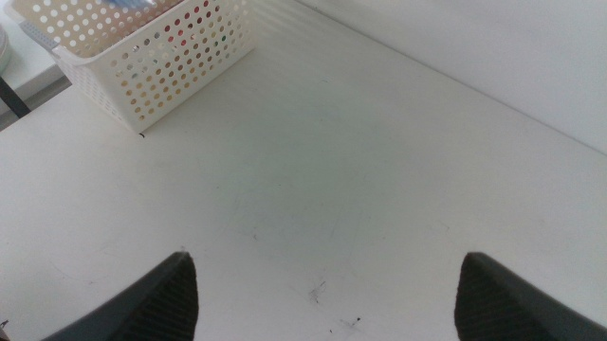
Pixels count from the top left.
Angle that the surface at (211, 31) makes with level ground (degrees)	83
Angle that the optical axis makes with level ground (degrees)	57
